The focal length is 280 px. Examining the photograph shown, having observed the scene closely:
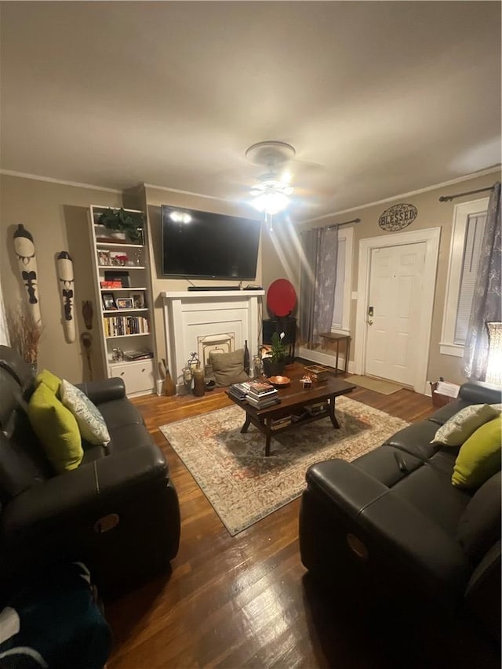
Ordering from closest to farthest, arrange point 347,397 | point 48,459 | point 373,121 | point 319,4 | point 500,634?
point 500,634 → point 319,4 → point 48,459 → point 373,121 → point 347,397

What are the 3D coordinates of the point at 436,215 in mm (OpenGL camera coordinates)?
(2137, 1374, -3225)

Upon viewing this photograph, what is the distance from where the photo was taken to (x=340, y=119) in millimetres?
1904

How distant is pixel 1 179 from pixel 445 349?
16.7 ft

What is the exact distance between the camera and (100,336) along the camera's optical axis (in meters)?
3.41

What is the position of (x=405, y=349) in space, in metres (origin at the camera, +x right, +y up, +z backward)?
(2.04, -0.20, -3.71)

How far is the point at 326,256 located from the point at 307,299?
80 cm

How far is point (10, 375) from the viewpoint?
1621 mm

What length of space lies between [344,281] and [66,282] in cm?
373

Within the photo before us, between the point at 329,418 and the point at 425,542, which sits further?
the point at 329,418

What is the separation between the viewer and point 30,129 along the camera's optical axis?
2035 mm

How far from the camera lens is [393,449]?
5.42 feet

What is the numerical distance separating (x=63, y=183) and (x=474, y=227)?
445 cm

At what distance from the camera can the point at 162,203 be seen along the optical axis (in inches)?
129

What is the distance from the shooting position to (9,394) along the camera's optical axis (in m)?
1.46

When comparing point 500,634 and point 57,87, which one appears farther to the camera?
point 57,87

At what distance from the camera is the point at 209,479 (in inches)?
78.5

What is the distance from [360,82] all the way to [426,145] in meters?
1.07

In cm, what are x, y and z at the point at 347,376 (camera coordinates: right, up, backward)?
(144, -64, -420)

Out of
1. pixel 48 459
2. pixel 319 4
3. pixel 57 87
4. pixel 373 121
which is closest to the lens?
pixel 319 4

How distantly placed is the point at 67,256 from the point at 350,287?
12.3 ft

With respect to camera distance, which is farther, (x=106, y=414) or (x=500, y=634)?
(x=106, y=414)

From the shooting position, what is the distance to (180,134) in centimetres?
209
